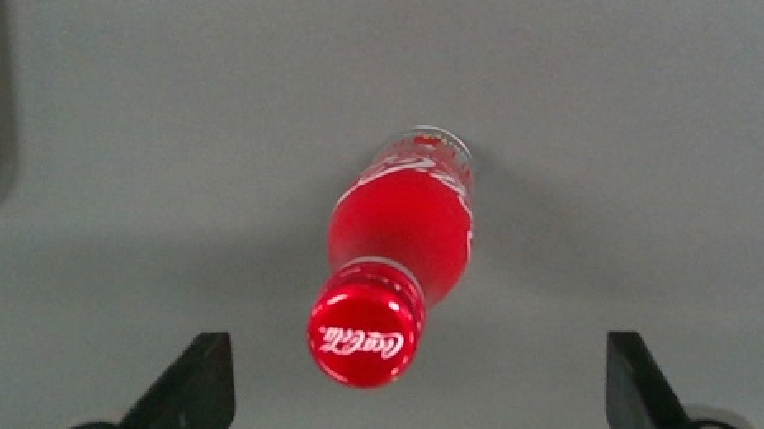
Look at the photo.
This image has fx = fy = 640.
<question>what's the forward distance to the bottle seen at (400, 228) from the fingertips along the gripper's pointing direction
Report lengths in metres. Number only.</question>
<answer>0.045</answer>
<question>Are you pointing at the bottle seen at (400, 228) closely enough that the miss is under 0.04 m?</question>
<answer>Yes.</answer>
